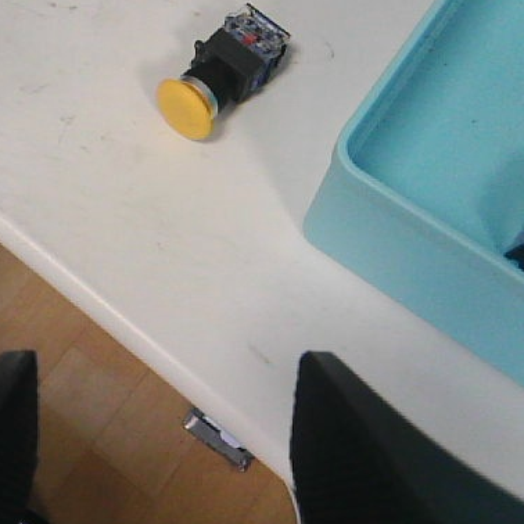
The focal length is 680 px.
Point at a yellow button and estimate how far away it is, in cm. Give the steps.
Position in the image: (186, 107)
Endpoints: (161, 84), (209, 132)
Apparent size = √((209 − 161)² + (132 − 84)²) = 68 px
Actual size ≈ 3.7 cm
Distance from the camera = focal length × actual size / apparent size = 680 × 3.7 / 68 = 37.0 cm
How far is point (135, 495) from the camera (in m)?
1.203
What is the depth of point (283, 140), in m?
0.397
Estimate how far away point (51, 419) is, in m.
1.235
